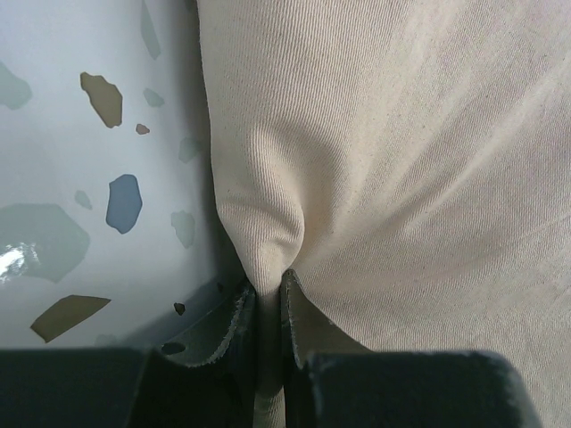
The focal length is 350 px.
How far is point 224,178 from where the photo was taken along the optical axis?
118mm

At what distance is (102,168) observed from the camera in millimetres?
85

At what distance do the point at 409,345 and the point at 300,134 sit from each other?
11.3cm

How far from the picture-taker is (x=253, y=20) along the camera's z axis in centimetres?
9.7

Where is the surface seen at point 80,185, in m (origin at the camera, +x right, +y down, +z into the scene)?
(-0.049, -0.007, 0.080)

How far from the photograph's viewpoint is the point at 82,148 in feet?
0.263

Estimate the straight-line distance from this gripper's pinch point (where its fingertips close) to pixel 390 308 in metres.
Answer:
0.056

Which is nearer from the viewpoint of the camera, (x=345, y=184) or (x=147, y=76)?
(x=147, y=76)

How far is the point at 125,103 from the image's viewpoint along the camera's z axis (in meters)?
0.092

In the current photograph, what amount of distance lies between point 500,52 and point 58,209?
165mm

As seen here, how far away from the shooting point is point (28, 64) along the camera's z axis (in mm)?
69

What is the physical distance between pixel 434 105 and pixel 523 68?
0.140 ft

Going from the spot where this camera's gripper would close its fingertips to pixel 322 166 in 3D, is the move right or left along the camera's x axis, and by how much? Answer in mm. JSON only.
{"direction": "right", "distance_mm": 19}

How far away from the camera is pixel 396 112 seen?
0.138 metres

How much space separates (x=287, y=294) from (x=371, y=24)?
9.2 centimetres

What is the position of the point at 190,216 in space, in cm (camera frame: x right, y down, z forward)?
(-3.4, 0.0, 11.8)

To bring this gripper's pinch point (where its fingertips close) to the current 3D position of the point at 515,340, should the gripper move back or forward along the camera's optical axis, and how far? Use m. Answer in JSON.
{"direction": "forward", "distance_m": 0.020}

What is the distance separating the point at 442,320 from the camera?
0.162 metres

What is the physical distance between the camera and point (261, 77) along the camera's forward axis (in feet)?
0.338

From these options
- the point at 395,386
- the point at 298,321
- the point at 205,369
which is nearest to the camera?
the point at 395,386

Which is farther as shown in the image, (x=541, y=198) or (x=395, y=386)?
(x=541, y=198)

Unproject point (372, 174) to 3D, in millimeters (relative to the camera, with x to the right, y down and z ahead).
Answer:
(33, -17, 139)

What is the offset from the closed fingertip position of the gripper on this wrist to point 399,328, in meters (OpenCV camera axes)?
(0.058, 0.027, 0.010)

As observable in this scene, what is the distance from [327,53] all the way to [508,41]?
0.087 metres

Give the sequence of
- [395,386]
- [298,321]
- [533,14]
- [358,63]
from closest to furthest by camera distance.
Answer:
1. [395,386]
2. [298,321]
3. [358,63]
4. [533,14]

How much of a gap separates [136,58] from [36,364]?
87 mm

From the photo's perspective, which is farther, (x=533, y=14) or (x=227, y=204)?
(x=533, y=14)
